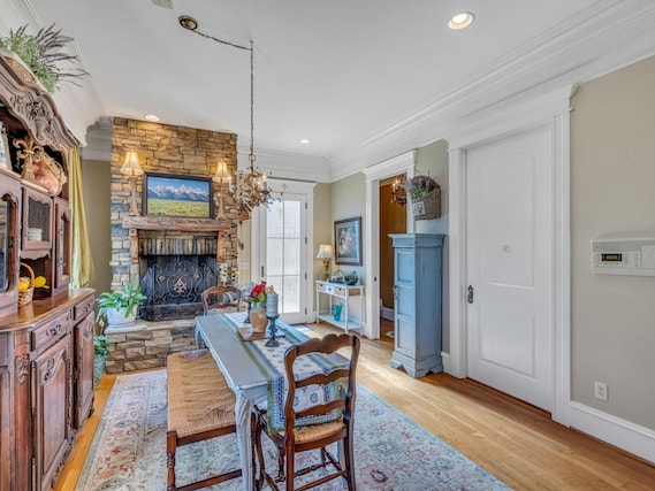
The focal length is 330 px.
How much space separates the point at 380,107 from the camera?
12.4 feet

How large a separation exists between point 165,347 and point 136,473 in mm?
2032

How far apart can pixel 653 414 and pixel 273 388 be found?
2417 millimetres

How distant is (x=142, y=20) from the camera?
2.34 metres

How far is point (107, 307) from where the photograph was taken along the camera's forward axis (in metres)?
3.80

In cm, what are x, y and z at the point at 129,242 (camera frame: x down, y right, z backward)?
(-4, -252, -412)

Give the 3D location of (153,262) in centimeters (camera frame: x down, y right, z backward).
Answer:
(23, -232, -433)

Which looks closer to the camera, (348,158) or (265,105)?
(265,105)

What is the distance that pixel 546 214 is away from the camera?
111 inches

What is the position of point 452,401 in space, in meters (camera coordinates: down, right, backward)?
(1.43, 1.14, -3.01)

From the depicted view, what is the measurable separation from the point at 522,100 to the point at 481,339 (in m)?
2.29

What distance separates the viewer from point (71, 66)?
298 centimetres

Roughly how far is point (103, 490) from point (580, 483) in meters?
2.80

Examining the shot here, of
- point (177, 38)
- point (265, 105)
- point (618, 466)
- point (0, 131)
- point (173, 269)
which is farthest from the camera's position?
point (173, 269)

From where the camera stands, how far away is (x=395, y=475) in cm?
204

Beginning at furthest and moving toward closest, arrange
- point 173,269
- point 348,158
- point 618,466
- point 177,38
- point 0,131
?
point 348,158, point 173,269, point 177,38, point 618,466, point 0,131

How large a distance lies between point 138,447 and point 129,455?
91mm

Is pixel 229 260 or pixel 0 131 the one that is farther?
pixel 229 260

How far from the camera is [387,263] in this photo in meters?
6.68

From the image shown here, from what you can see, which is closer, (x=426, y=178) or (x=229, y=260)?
(x=426, y=178)

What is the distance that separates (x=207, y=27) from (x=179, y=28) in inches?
8.5

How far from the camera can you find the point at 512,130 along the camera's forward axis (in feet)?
9.74

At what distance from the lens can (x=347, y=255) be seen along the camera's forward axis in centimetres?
552
